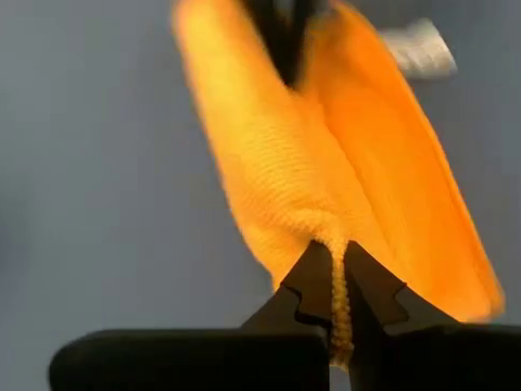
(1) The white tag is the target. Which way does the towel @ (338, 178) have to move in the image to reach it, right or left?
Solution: right
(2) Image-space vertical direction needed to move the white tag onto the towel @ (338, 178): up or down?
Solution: down
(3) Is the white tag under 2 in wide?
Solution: yes
